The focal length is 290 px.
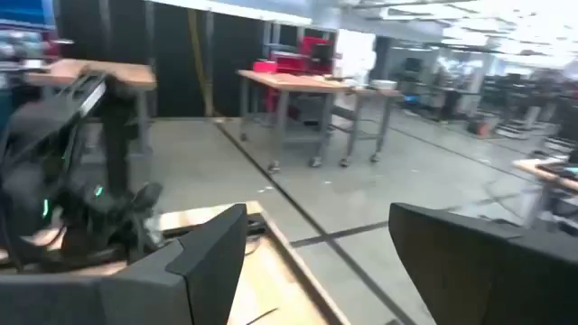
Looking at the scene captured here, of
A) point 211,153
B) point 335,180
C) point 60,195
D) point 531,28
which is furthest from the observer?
point 531,28

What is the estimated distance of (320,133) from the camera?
3728 millimetres

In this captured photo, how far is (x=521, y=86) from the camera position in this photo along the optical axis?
5.345 m

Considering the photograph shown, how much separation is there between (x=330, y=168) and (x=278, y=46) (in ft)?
7.139

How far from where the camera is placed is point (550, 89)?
515.1 cm

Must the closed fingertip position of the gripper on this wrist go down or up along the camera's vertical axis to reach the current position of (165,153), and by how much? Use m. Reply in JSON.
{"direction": "up", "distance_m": 0.146}

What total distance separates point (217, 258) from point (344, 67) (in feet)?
12.127

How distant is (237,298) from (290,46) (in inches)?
177.05

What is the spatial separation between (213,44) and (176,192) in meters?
2.530

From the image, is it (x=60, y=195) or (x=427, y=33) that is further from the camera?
(x=427, y=33)

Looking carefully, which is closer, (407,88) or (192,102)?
(192,102)

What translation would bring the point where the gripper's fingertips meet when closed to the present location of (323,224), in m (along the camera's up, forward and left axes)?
(-0.493, 2.390, -0.277)

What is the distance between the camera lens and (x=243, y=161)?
357.6 cm

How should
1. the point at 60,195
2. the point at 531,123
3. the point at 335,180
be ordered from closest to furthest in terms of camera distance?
the point at 60,195, the point at 335,180, the point at 531,123

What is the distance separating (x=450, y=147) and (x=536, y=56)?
218.3 centimetres

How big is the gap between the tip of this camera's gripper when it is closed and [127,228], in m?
0.458

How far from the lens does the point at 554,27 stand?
15.828 ft

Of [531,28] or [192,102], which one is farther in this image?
[531,28]

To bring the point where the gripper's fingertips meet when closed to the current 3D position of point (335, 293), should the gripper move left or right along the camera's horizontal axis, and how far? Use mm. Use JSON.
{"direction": "right", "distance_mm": 271}

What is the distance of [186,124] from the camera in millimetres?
4661

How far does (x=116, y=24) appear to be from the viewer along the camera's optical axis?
11.200ft

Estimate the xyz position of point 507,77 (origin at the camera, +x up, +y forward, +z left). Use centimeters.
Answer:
(163.6, 540.6, -406.2)

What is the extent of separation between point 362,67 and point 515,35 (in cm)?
366.5

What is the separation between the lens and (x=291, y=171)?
11.222ft

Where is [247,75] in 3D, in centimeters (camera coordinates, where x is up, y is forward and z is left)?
(105.2, 343.9, 50.8)

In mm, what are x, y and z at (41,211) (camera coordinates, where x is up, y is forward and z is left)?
(-55, 335, 288)

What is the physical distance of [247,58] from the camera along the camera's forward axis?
4.527 metres
